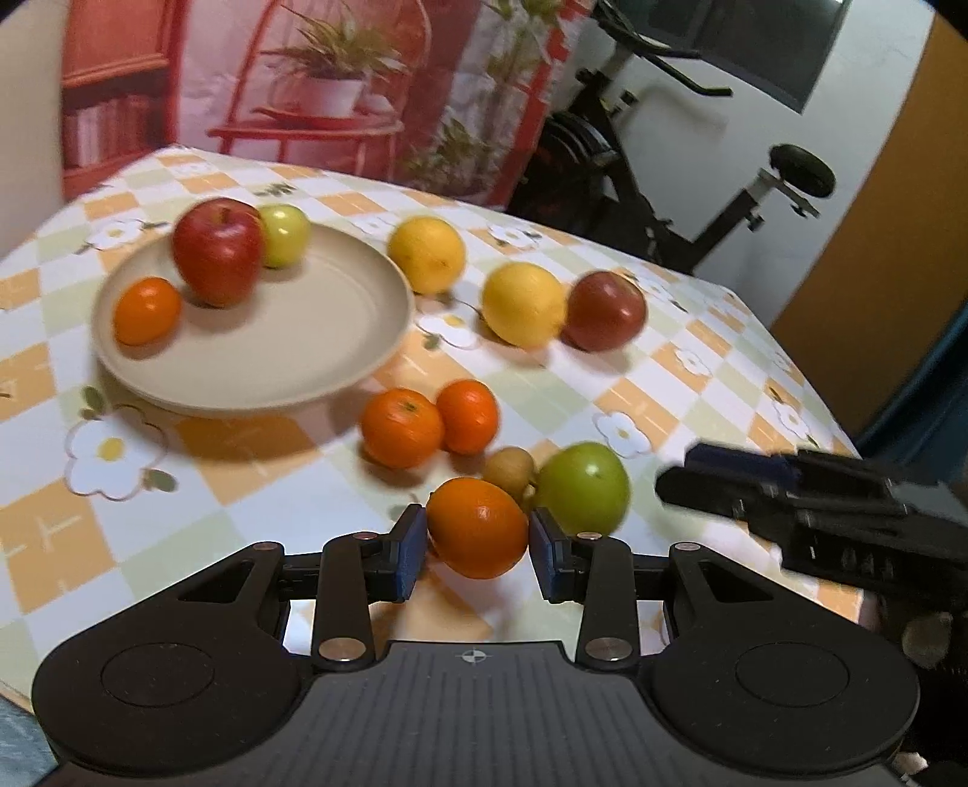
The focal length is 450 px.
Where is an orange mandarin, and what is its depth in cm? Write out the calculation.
Position in the image: (477, 526)
Edges: (477, 479), (477, 579)
Apparent size = 579 - 479 = 100 px
Real size ~ 3.6 cm
Depth = focal length * real size / apparent size = 450 * 3.6 / 100 = 16.2 cm
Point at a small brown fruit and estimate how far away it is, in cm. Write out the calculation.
Position in the image: (508, 469)
Edges: (490, 455), (530, 483)
Apparent size = sqrt((530 - 490)**2 + (483 - 455)**2) = 49 px
Real size ~ 2.3 cm
Depth = focal length * real size / apparent size = 450 * 2.3 / 49 = 21.1 cm
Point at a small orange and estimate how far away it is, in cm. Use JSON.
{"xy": [146, 310], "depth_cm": 18.9}
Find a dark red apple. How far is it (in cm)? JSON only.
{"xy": [605, 310], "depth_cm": 30.9}
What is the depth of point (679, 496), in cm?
16.7
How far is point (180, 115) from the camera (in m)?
0.520
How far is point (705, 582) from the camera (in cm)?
7.6
